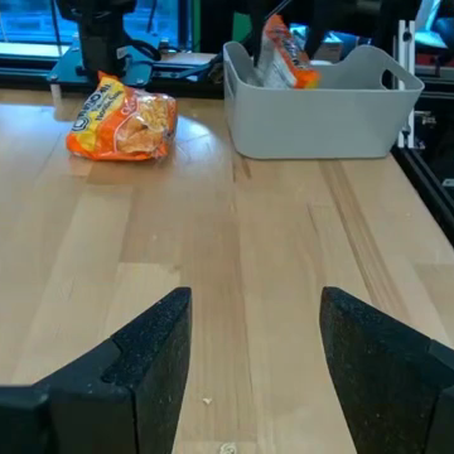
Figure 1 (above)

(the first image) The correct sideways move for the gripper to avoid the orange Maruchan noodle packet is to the right.
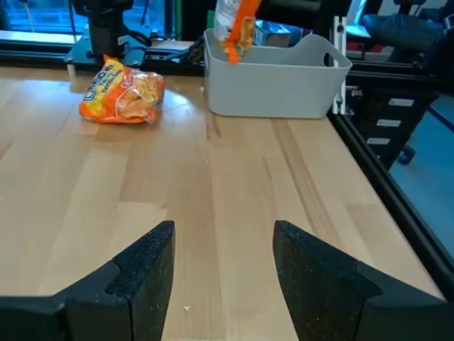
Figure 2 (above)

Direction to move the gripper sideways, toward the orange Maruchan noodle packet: left.
